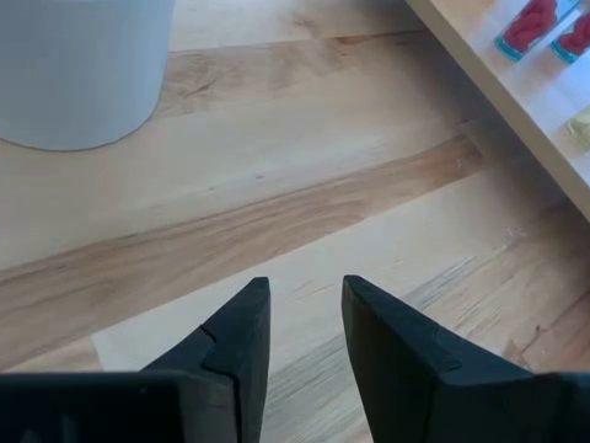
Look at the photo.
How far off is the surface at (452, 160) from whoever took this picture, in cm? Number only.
26.5

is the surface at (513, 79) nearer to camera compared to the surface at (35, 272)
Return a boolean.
false

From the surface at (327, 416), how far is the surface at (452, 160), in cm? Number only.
18.3

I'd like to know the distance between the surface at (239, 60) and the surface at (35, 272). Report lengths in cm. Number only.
15.9

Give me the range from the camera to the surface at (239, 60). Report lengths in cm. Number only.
23.1

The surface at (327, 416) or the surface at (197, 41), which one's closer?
surface at (327, 416)

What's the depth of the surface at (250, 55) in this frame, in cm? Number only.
23.8

